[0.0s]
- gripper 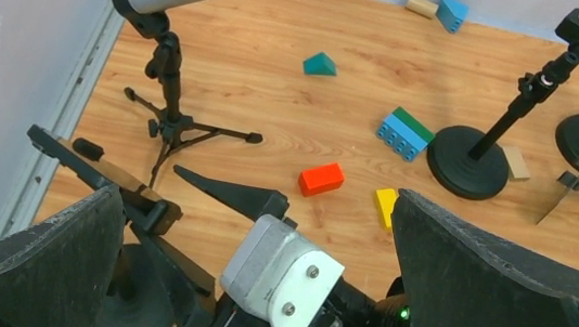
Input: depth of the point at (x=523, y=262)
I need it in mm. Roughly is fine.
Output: 92 mm
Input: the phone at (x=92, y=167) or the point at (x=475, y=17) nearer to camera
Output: The phone at (x=92, y=167)
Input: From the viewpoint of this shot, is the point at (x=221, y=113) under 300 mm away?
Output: No
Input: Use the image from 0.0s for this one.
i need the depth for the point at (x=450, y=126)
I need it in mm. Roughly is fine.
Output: 674 mm
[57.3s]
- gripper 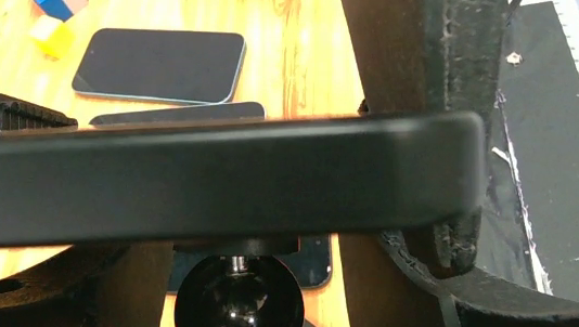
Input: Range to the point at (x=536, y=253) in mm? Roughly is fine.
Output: 284 mm
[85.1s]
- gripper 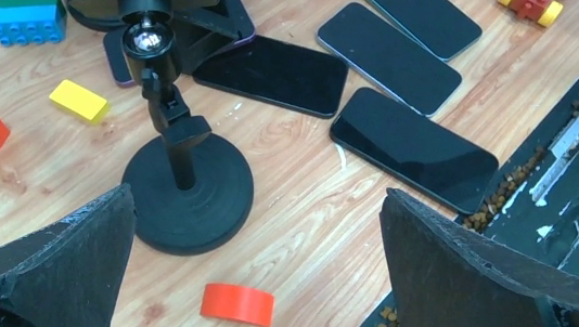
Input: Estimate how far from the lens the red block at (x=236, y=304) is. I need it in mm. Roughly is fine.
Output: 352 mm
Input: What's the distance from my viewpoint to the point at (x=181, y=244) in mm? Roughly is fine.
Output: 366 mm
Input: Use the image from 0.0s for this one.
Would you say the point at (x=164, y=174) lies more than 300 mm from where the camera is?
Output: Yes
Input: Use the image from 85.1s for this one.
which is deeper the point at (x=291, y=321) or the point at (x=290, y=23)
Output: The point at (x=290, y=23)
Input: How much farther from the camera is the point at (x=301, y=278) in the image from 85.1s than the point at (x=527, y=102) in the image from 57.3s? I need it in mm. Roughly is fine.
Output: 53 mm
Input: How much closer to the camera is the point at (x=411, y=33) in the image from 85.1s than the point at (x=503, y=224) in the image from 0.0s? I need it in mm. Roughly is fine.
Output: 131 mm
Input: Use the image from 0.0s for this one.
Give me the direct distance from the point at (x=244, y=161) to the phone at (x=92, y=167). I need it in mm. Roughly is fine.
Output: 290 mm
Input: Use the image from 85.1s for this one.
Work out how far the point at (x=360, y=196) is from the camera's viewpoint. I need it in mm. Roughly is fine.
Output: 417 mm
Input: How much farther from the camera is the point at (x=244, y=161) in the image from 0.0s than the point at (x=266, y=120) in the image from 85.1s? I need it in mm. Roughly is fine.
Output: 161 mm
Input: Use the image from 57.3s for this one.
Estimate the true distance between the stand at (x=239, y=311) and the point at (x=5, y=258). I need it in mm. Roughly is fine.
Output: 270 mm
